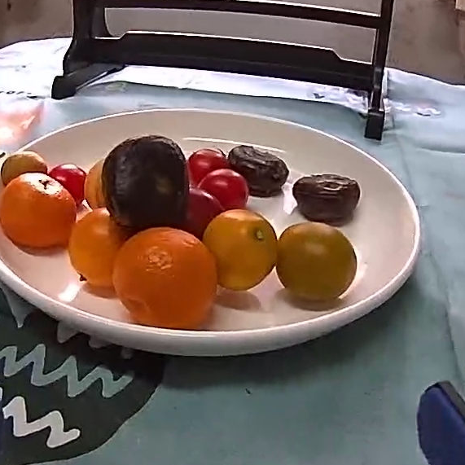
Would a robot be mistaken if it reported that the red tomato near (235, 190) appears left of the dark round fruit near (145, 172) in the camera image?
yes
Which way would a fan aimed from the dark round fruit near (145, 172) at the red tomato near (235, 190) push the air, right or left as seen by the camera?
right
